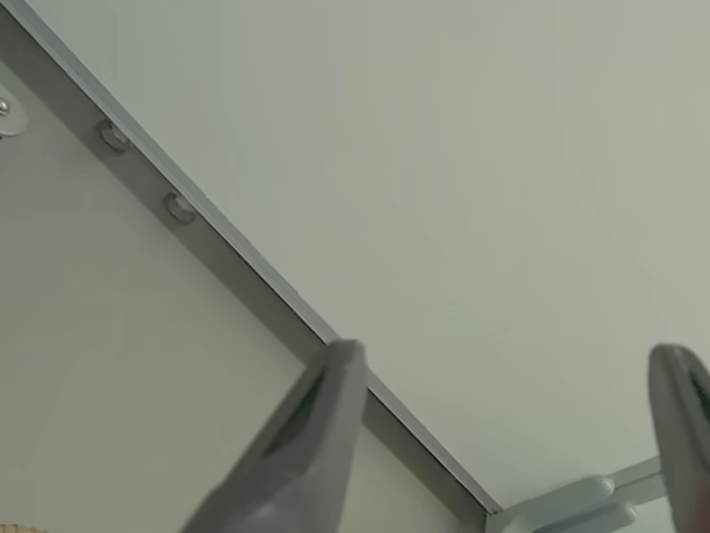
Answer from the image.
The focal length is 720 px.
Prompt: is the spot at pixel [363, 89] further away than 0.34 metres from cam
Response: Yes

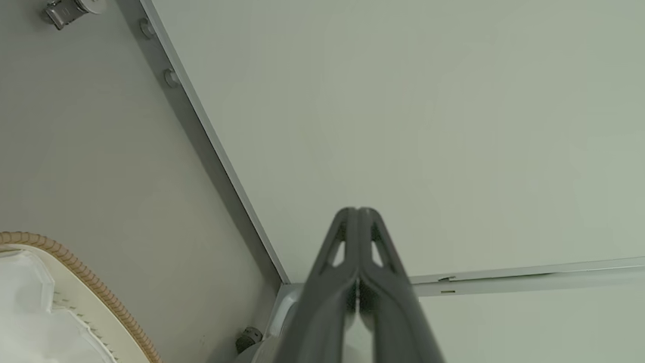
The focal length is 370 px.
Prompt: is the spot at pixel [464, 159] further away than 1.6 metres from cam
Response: No

